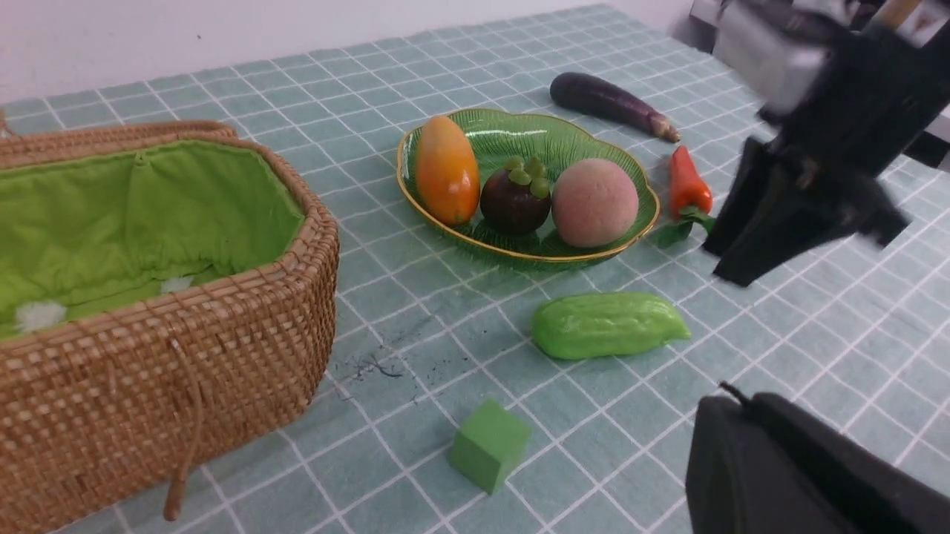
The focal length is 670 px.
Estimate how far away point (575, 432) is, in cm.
48.5
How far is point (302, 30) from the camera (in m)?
0.854
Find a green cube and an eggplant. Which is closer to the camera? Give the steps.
Green cube: pixel (493, 436), depth ~ 41.7 cm
Eggplant: pixel (585, 93), depth ~ 84.7 cm
Comparison: 41.7 < 84.7
Closer: green cube
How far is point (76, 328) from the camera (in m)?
0.314
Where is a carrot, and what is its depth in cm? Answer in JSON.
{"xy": [691, 195], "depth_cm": 66.6}
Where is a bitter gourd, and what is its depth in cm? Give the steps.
Pixel: (591, 325)
Endpoints: (531, 331), (680, 317)
Size in the image = sqrt((680 - 531)**2 + (331 - 317)**2) = 150 px
Real size ~ 12.0 cm
Distance from the camera = focal length * real size / size in the image = 670 * 12.0 / 150 = 53.6 cm
